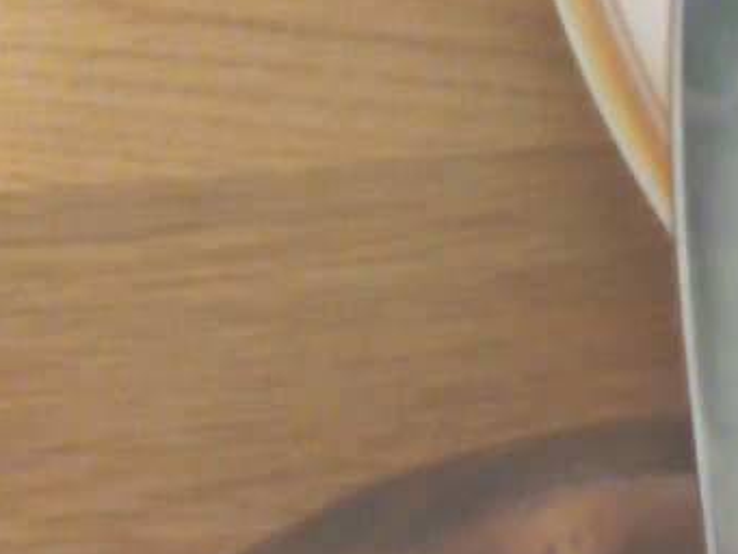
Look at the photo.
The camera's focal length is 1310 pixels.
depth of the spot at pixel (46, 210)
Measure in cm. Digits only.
16.9
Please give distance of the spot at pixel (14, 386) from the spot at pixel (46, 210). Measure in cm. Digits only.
2.3
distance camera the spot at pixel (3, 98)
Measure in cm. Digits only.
17.2
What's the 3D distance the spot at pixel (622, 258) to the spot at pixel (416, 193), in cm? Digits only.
2.8
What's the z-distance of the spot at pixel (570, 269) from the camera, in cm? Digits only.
17.0
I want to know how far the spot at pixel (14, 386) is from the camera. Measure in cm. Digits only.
16.5
